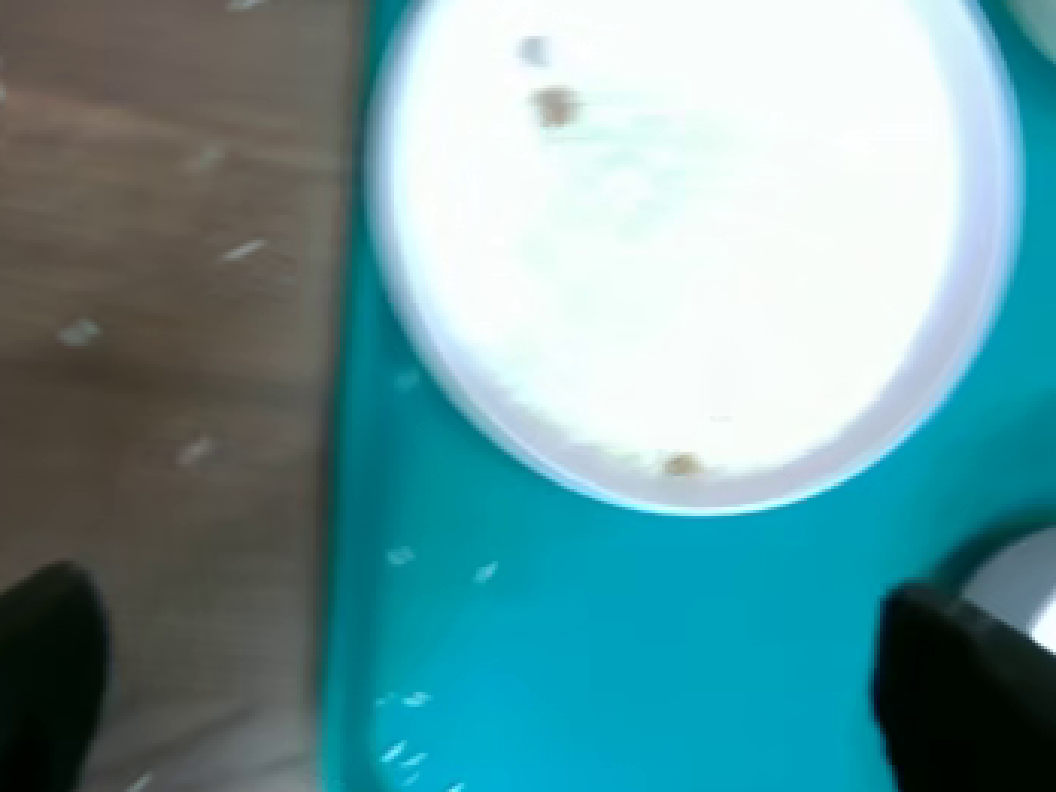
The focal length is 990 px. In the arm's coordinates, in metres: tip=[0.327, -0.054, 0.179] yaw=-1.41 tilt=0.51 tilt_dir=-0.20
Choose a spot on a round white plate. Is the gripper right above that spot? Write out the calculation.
Round white plate: pixel (696, 95)
Where the gripper would land: (362, 403)
Error right in the picture ≈ 0.094 m
Error up in the picture ≈ 0.088 m
Picture right, in the arm's axes = (cos(yaw), sin(yaw)) = (cos(-1.41), sin(-1.41)) = (0.160, -0.987)
Picture up, in the arm's axes = (-sin(yaw), cos(yaw)) = (0.987, 0.160)
Move = error right * picture right + error up * picture up = 0.094 * (0.160, -0.987) + 0.088 * (0.987, 0.160) = (0.102, -0.079) m
Target = tip + move = (0.327, -0.054) + (0.102, -0.079) = (0.429, -0.133) m
Distance to move = sqrt(0.102^2 + (-0.079)^2) = 0.129 m
Lined up (within 0.02 m)? 0.129 >= 0.02, so no
